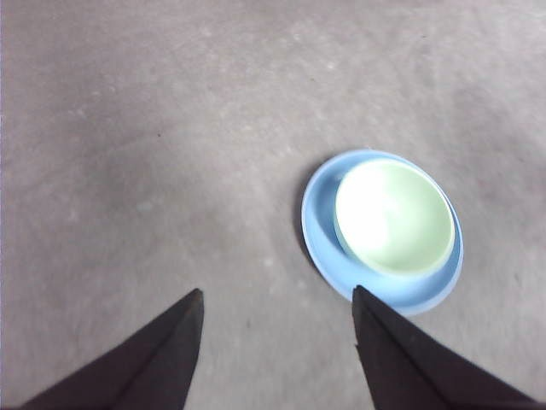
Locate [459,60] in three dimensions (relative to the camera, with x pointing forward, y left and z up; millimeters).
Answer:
(630, -291, 235)

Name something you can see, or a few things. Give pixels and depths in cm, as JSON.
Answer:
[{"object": "bowl", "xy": [392, 218], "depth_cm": 48.5}, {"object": "plate", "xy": [321, 243], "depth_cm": 44.6}]

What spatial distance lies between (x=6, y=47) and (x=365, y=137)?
45.3 centimetres

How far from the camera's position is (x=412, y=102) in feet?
1.874

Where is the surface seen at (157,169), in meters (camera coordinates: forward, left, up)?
(0.440, 0.138, 0.041)

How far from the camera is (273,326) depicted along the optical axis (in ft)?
1.324

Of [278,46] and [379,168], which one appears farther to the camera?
[278,46]

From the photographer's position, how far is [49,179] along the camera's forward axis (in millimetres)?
408

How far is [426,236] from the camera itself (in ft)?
1.496

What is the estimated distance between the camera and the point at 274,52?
54.5 cm

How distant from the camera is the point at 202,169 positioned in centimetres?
45.3

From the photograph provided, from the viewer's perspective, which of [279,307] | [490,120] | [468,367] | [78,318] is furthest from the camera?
[490,120]

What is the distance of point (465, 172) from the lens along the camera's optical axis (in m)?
0.544

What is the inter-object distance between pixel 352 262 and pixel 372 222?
6.0 cm

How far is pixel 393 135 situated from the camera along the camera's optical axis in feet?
1.770

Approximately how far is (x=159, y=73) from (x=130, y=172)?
143mm

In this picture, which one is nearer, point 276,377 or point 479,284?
point 276,377

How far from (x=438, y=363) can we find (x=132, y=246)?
0.372 m
